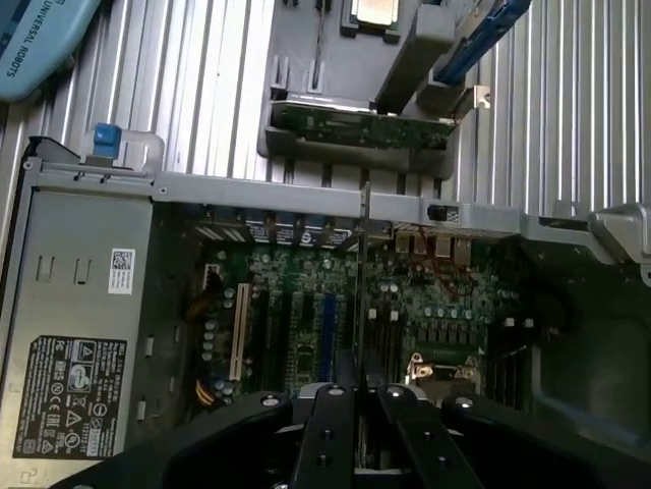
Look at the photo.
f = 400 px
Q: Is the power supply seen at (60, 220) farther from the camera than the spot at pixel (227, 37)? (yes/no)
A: no
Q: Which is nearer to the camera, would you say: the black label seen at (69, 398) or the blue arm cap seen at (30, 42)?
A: the black label
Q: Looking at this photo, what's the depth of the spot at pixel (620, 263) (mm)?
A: 274 millimeters
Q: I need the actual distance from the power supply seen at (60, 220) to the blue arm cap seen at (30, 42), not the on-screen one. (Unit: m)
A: 0.254 meters
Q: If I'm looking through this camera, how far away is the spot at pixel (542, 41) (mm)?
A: 467 millimeters
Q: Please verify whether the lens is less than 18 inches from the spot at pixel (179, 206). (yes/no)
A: yes
